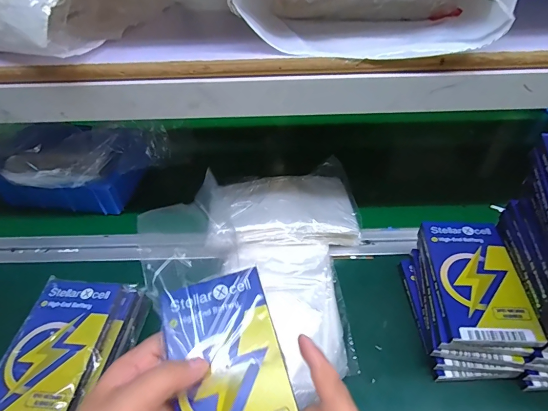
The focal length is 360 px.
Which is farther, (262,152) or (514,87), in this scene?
(262,152)

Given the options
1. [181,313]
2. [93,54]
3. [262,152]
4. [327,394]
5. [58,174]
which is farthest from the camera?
[262,152]

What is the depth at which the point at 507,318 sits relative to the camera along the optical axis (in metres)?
0.318

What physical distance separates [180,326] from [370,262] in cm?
26.1

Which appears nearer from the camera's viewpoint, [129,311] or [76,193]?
[129,311]

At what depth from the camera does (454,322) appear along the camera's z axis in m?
0.321

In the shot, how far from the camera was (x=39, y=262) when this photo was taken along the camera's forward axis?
1.563 ft

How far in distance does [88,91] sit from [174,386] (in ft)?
0.884

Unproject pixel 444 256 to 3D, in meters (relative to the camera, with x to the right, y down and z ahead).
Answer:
(0.175, 0.053, 0.367)

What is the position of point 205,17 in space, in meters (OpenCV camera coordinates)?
(-0.097, -0.266, 0.517)

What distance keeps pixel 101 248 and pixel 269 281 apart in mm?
242

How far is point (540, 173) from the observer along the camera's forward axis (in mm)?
309

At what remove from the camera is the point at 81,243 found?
49.3cm

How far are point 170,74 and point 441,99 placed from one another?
0.841 ft

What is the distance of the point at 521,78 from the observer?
0.332 m

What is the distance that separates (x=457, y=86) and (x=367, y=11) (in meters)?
0.126

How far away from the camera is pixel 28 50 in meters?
0.317

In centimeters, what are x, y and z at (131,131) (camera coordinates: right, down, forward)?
(-17.9, -9.4, 46.1)

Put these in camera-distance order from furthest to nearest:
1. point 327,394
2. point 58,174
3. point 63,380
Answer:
point 58,174 → point 63,380 → point 327,394

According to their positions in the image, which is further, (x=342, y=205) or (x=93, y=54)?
(x=342, y=205)

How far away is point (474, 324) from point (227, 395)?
0.223m

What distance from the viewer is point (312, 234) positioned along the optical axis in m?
0.439

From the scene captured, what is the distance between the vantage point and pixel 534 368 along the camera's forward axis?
0.320 meters
